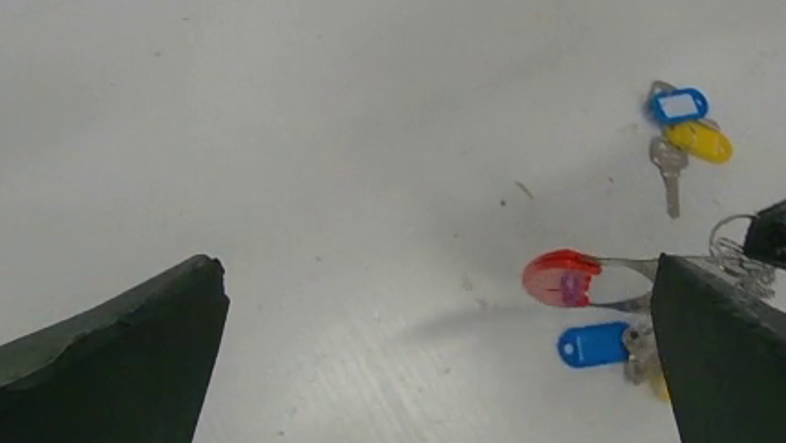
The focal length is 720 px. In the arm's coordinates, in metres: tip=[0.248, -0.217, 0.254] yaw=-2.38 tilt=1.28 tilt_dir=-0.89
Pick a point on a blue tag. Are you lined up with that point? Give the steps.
Blue tag: at (582, 346)
Where the gripper would land if it went straight down: (323, 388)
Error right in the image ~ 0.139 m
Error up in the image ~ 0.026 m
Image right, in the arm's axes = (cos(yaw), sin(yaw)) = (cos(-2.38), sin(-2.38)) = (-0.724, -0.690)
Image up, in the arm's axes = (-sin(yaw), cos(yaw)) = (0.690, -0.724)
Move = error right * image right + error up * image up = 0.139 * (-0.724, -0.690) + 0.026 * (0.690, -0.724) = (-0.083, -0.115) m
Goal = tip + move = (0.248, -0.217) + (-0.083, -0.115) = (0.165, -0.332) m
Length of the move = sqrt((-0.083)**2 + (-0.115)**2) = 0.142 m
Lined up (within 0.02 m)? 0.142 >= 0.02, so no
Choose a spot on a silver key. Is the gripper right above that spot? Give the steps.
Silver key: at (668, 156)
Where the gripper would land if it went straight down: (323, 388)
Error right in the image ~ 0.206 m
Error up in the image ~ 0.148 m
Image right, in the arm's axes = (cos(yaw), sin(yaw)) = (cos(-2.38), sin(-2.38)) = (-0.724, -0.690)
Image up, in the arm's axes = (-sin(yaw), cos(yaw)) = (0.690, -0.724)
Move = error right * image right + error up * image up = 0.206 * (-0.724, -0.690) + 0.148 * (0.690, -0.724) = (-0.047, -0.249) m
Goal = tip + move = (0.248, -0.217) + (-0.047, -0.249) = (0.201, -0.466) m
Length of the move = sqrt((-0.047)**2 + (-0.249)**2) = 0.253 m
Lined up (within 0.02 m)? 0.253 >= 0.02, so no
